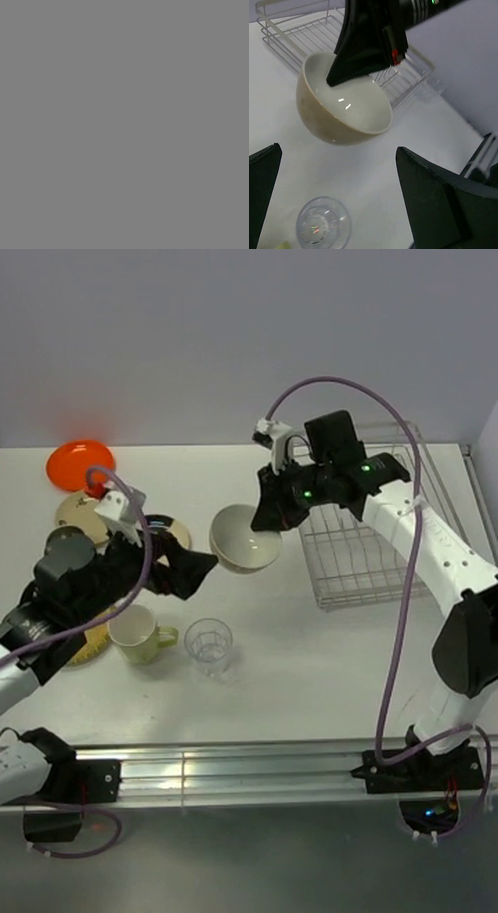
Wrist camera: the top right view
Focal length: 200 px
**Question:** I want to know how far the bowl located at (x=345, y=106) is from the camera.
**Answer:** around 26.9 centimetres

